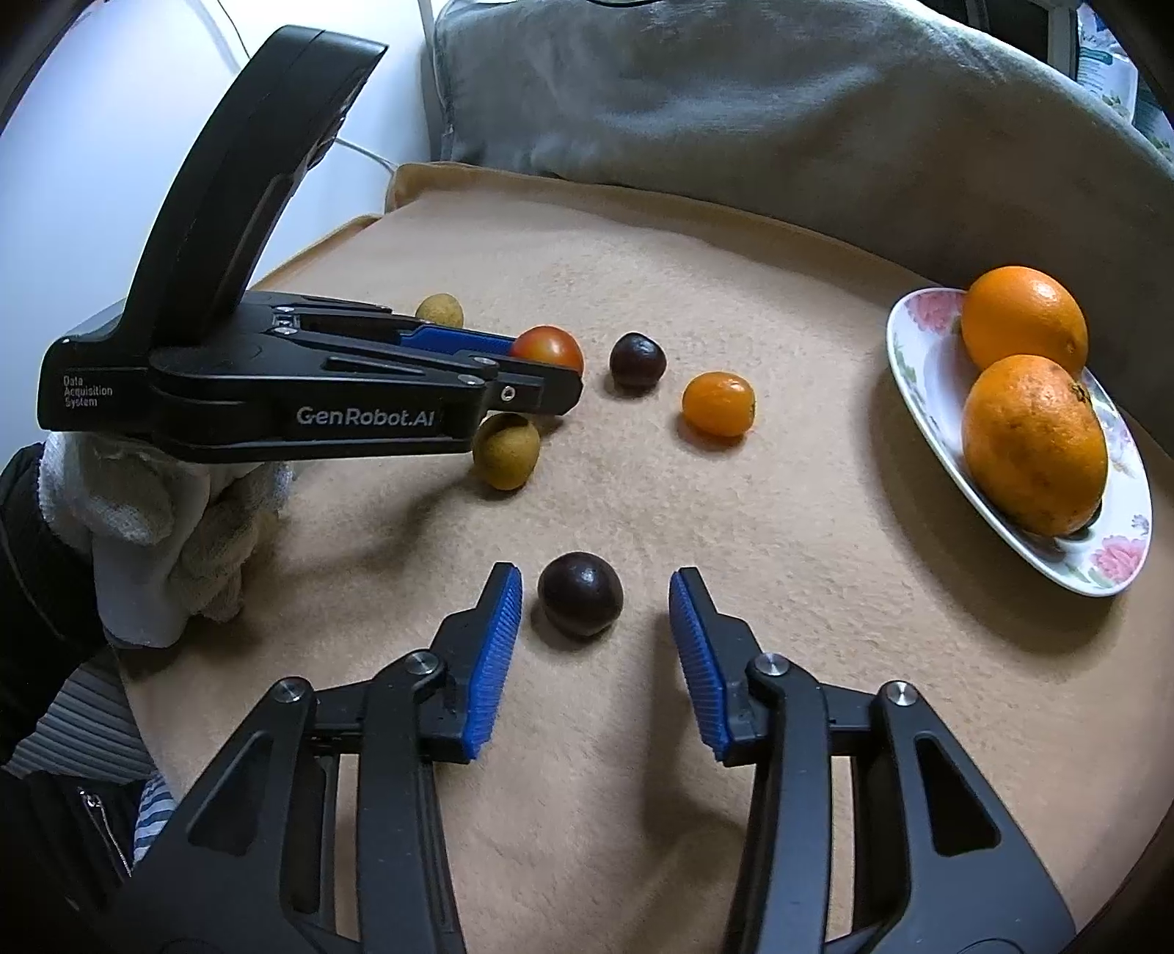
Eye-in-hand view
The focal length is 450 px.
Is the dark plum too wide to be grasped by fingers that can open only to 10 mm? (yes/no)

Yes

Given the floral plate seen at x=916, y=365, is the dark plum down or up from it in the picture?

Down

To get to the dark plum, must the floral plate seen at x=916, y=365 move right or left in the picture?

Left

